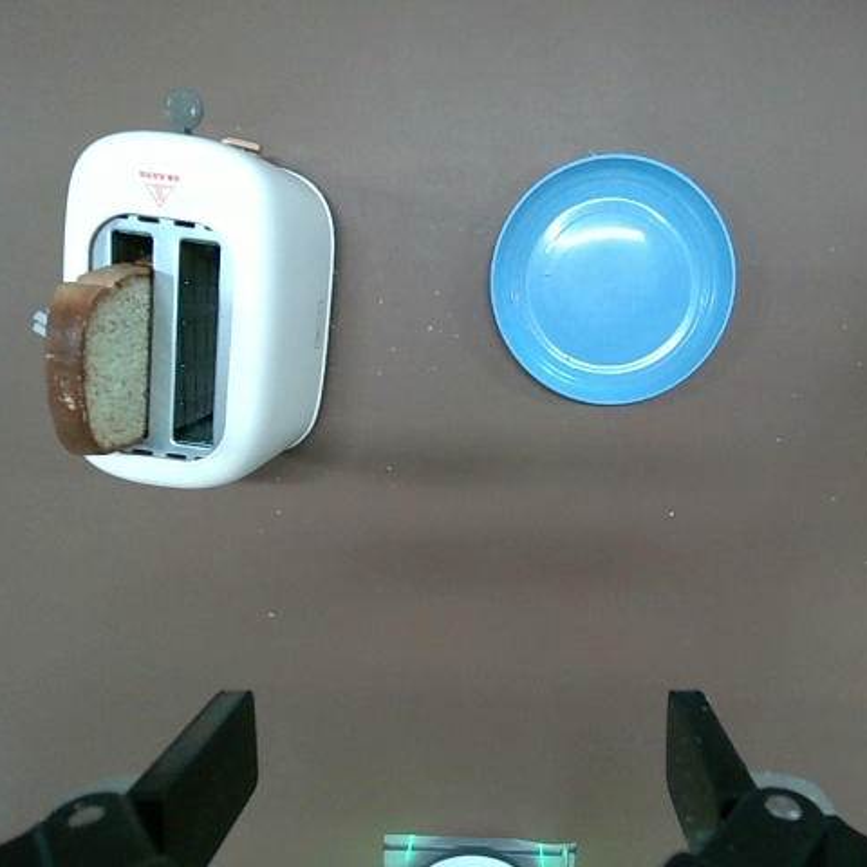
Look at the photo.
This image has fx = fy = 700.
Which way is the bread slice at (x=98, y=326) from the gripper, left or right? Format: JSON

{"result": "left"}

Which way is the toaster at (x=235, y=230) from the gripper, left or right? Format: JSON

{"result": "left"}

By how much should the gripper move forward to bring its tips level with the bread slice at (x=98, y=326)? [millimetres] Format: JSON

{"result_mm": 223}

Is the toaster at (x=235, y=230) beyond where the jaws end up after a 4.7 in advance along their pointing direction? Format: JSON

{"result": true}

